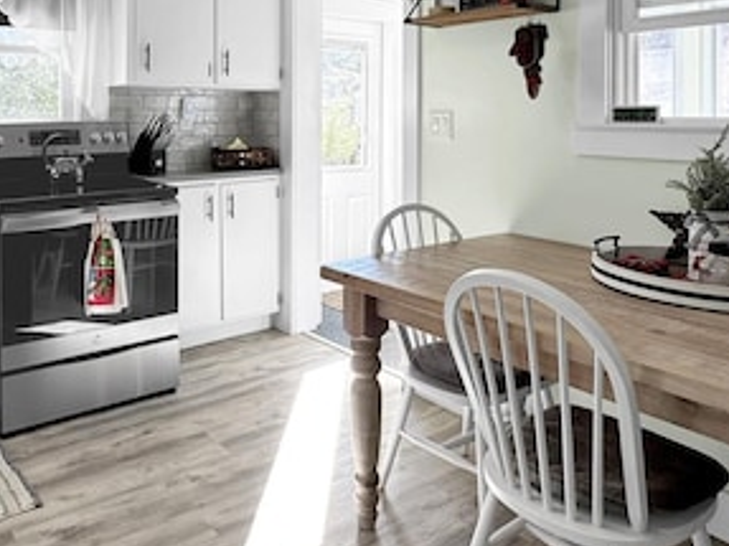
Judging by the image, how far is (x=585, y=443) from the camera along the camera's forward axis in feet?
6.10

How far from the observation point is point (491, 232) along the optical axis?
10.1 ft

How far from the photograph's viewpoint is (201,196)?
12.2ft

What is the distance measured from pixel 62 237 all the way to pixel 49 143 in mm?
630

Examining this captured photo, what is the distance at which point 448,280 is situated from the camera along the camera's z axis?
2.17 meters

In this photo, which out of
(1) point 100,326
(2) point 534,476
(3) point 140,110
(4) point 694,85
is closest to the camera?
(2) point 534,476

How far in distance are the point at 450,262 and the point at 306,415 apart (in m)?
1.14

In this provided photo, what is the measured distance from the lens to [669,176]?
2.49m

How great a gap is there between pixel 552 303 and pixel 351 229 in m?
4.06

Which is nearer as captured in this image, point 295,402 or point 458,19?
point 458,19

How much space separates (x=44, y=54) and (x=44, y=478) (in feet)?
6.70

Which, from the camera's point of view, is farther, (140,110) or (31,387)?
(140,110)

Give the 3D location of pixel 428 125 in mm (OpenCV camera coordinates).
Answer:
(280, -684, 3260)

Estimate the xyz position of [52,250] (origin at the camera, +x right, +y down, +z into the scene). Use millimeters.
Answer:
(-1303, -97, 2869)

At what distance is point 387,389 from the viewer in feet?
11.9

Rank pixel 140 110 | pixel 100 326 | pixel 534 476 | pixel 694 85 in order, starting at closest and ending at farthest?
pixel 534 476, pixel 694 85, pixel 100 326, pixel 140 110

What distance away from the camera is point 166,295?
129 inches

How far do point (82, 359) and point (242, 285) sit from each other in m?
1.13

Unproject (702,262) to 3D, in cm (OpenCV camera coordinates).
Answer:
(88, -5, 204)

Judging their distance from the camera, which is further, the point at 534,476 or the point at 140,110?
the point at 140,110

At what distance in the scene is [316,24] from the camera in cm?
400

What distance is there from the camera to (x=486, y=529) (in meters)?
1.91

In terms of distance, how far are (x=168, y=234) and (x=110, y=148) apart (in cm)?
58
